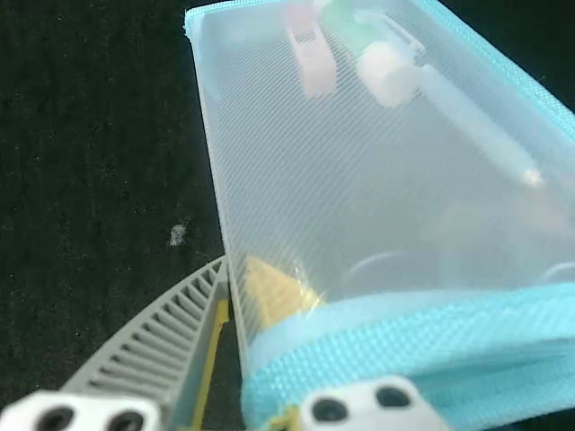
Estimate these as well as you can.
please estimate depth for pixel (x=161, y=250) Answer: Looks like 0.262 metres.
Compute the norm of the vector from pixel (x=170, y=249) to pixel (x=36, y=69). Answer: It comes to 0.157 metres.
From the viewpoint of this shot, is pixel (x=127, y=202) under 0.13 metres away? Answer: no
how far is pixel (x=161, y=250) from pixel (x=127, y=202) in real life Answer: About 0.039 metres apart.
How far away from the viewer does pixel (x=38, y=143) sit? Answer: It's roughly 0.275 metres from the lens.
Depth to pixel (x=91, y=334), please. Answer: Roughly 0.257 metres.
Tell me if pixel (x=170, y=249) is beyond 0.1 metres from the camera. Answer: yes
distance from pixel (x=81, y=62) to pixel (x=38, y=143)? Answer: Roughly 0.063 metres.
